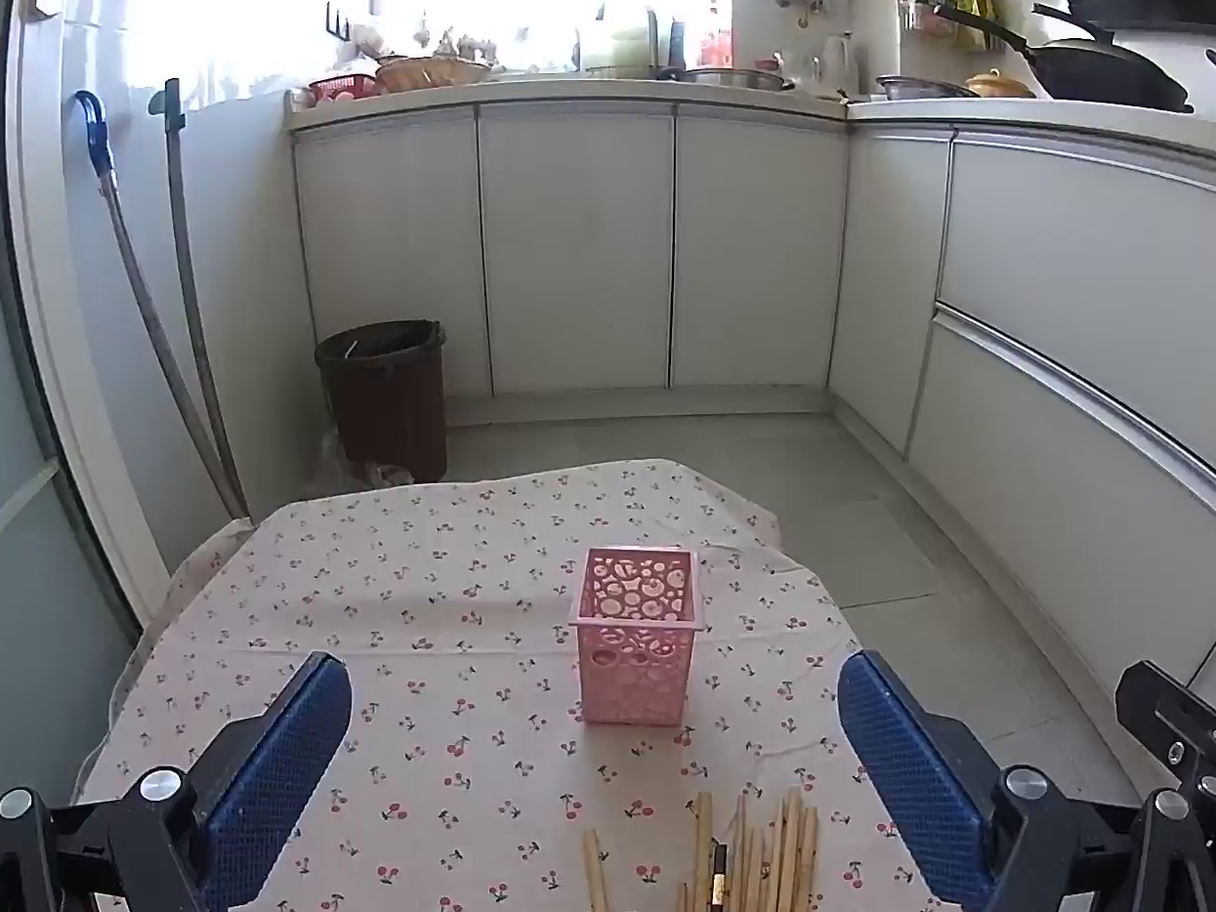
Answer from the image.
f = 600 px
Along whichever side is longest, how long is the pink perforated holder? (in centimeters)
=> approx. 11.8 centimetres
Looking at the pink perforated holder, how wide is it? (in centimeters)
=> approx. 6.7 centimetres
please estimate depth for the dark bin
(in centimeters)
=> approx. 100.4 centimetres
